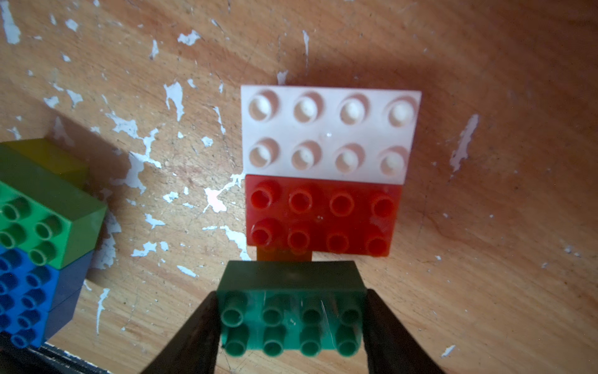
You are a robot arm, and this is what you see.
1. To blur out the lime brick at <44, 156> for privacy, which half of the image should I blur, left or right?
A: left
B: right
A
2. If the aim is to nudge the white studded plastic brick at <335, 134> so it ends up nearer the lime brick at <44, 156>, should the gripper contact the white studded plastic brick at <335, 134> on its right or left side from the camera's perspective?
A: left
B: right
B
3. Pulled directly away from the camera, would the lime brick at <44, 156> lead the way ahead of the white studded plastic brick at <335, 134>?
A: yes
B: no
A
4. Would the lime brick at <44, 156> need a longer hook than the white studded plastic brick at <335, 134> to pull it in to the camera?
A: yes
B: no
A
